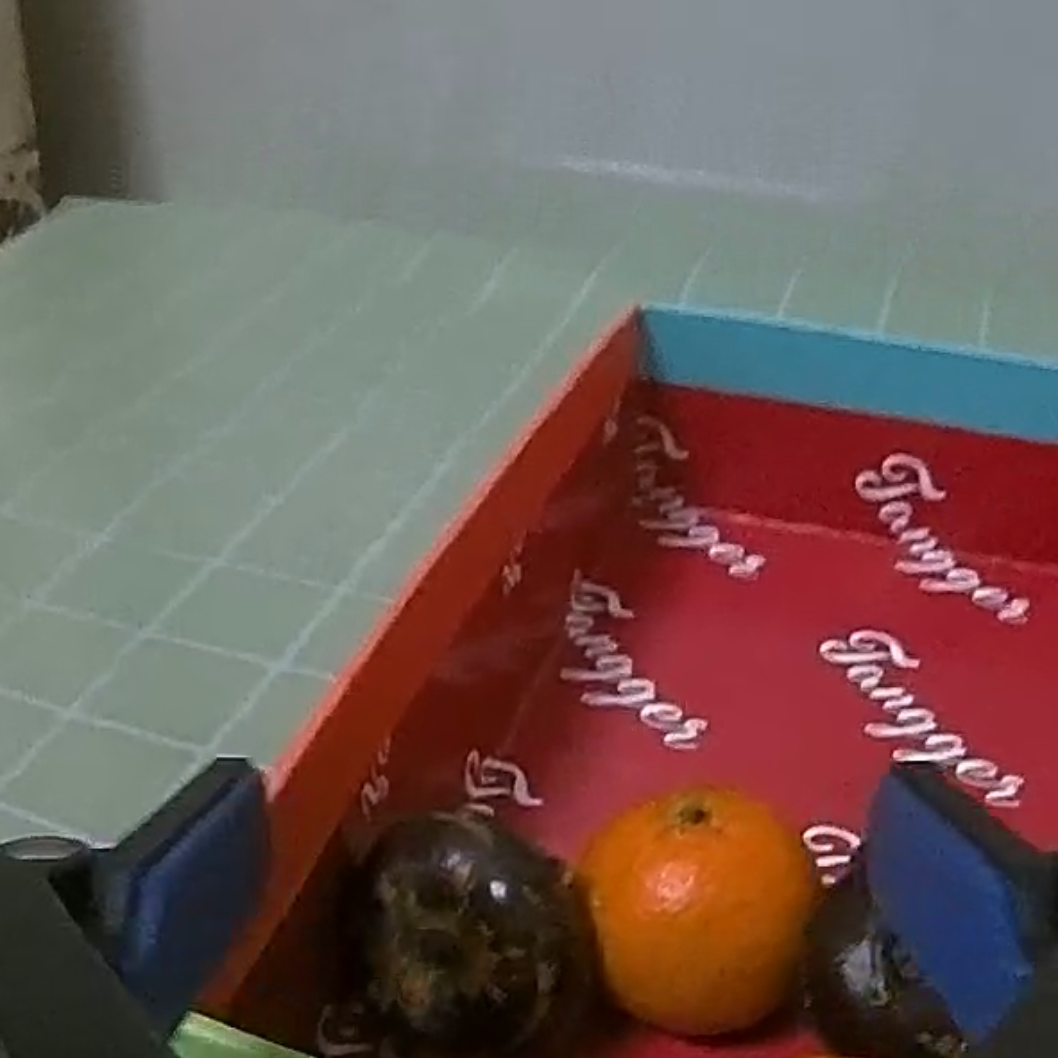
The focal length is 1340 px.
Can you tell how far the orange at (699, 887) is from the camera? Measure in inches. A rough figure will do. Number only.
8

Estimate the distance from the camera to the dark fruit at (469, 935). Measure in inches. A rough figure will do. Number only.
8

